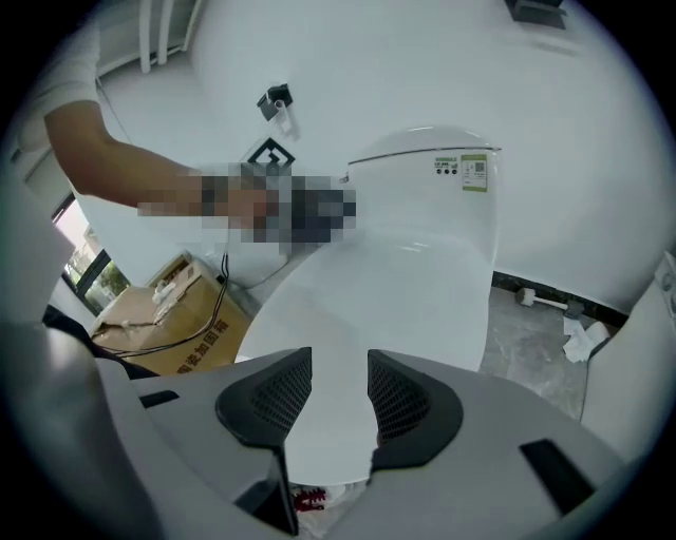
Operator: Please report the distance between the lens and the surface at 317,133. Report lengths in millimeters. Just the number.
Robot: 641
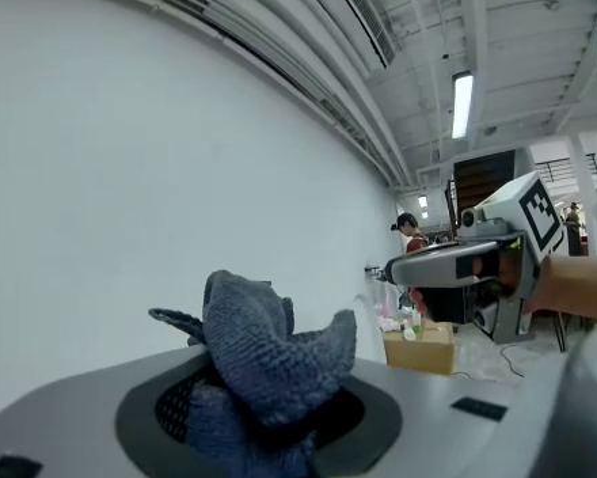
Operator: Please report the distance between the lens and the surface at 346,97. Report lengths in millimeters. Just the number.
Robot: 1587
